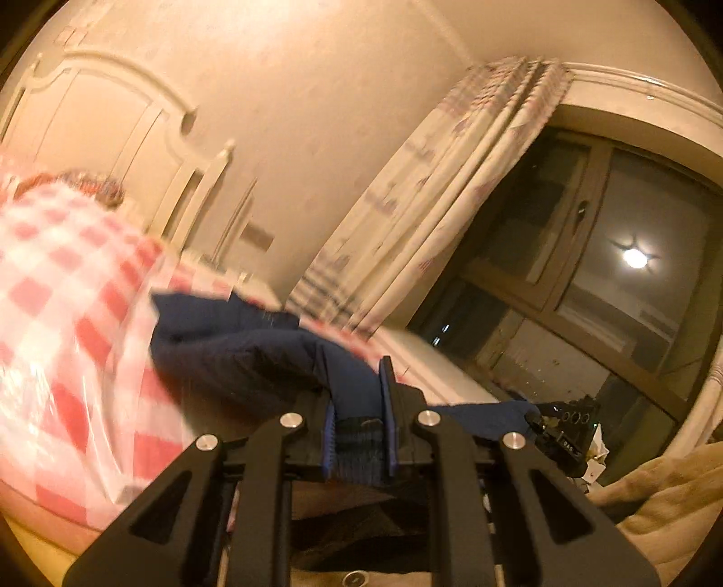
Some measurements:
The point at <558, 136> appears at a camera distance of 42.7 inches.
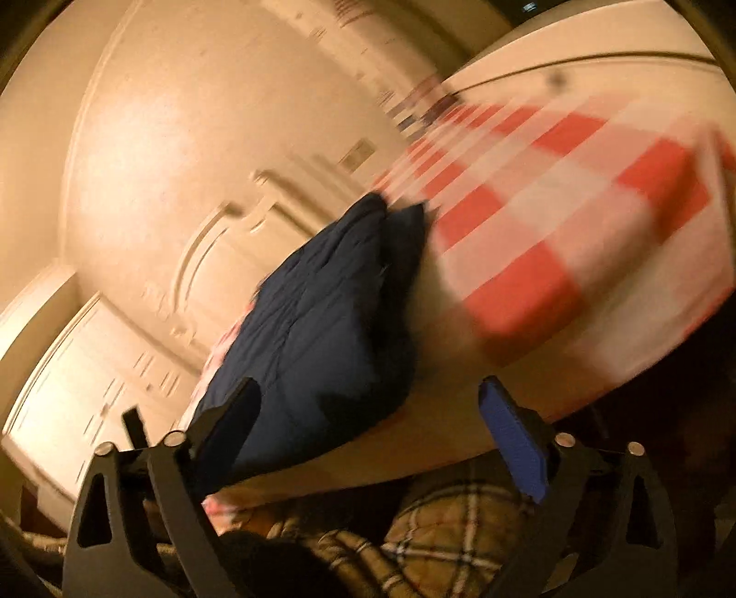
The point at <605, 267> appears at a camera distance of 3.4 inches.
